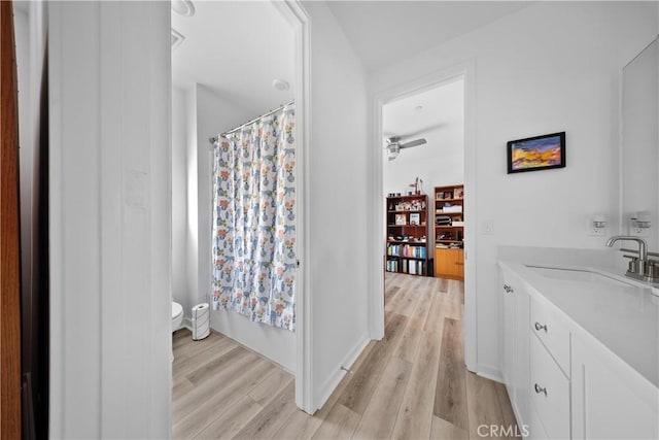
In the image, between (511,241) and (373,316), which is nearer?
(511,241)

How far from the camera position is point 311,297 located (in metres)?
1.27

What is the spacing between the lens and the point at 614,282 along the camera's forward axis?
3.39 feet

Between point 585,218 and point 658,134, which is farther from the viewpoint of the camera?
point 585,218

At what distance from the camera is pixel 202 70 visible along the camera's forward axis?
1.94m

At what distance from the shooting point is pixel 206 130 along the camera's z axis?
2.19 m

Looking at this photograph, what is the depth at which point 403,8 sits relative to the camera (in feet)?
4.91

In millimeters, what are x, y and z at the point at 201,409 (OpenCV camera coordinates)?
(-751, 1110, 1275)

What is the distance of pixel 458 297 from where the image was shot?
320 cm

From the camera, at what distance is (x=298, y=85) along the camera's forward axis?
50.2 inches

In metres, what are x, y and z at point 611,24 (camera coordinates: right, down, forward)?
(1.64, -1.14, 1.27)

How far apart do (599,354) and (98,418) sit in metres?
1.09

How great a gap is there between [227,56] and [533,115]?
91.6 inches

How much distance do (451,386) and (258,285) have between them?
1537 mm

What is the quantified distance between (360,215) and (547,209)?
1.27 m

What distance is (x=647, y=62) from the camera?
1.10 meters

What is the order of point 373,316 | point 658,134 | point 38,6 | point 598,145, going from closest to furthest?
point 38,6
point 658,134
point 598,145
point 373,316

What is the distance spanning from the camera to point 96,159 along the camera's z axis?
41 centimetres

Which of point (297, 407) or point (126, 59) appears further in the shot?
point (297, 407)

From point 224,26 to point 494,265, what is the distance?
2540mm

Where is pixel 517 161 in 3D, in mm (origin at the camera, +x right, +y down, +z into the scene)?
(1271, -397, 1472)

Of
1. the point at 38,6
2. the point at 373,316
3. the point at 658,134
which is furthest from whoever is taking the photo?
the point at 373,316

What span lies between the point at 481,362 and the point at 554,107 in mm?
1784
